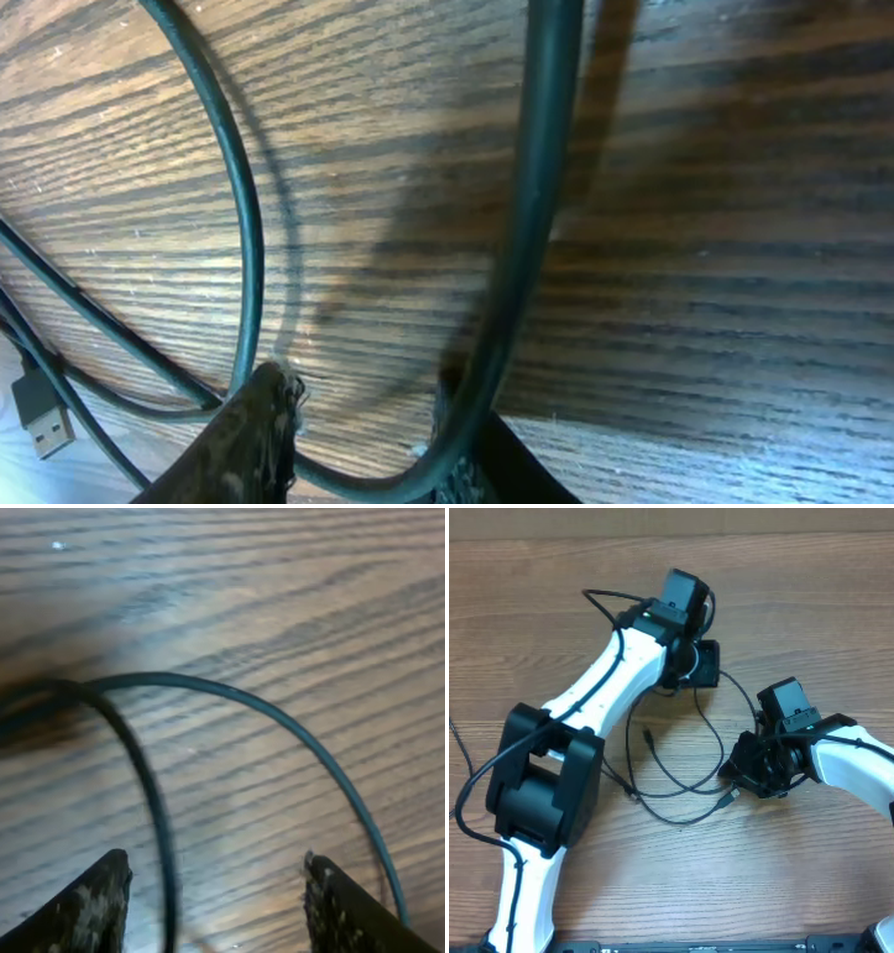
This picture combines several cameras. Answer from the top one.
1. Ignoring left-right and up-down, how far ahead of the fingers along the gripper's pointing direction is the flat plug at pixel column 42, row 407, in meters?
0.081
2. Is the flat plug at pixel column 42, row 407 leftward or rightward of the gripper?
left
